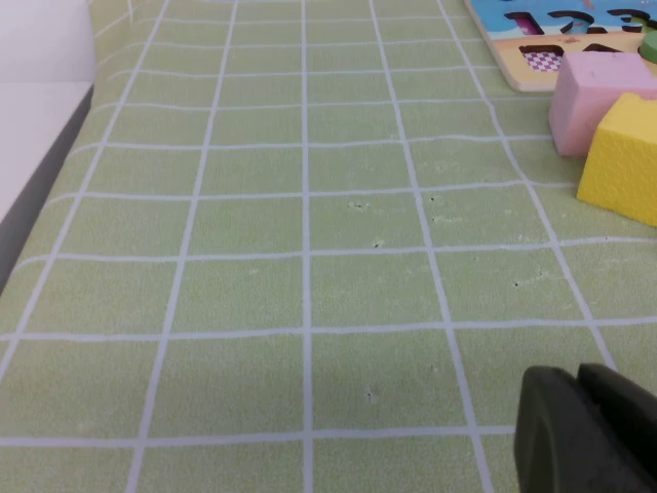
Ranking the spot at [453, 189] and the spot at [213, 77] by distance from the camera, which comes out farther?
the spot at [213, 77]
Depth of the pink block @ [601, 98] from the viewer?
0.284 metres
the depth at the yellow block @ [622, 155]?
0.258 metres
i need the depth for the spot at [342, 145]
0.318 metres
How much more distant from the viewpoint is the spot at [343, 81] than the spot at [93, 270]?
0.126 metres
